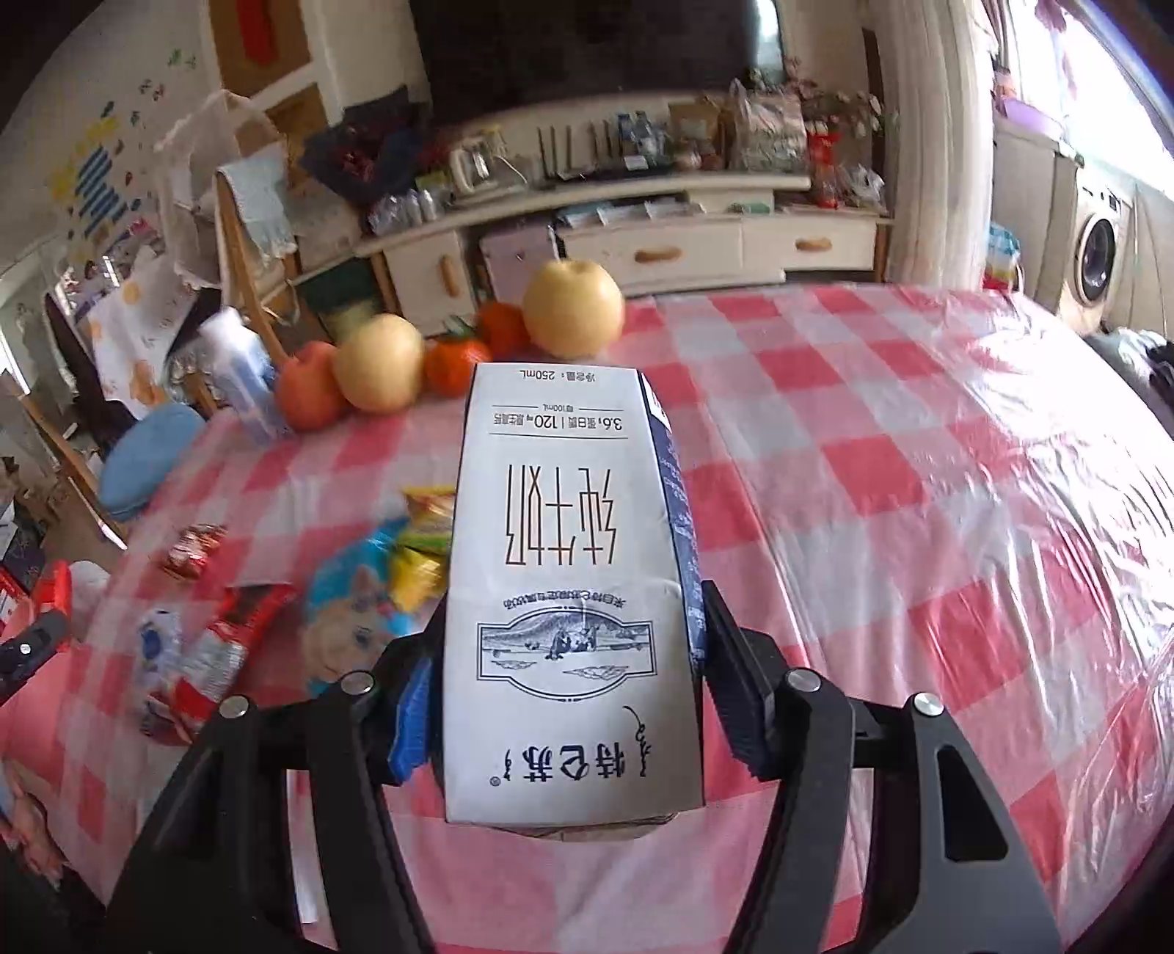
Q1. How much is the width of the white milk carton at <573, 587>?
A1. That'd be about 2.2 inches.

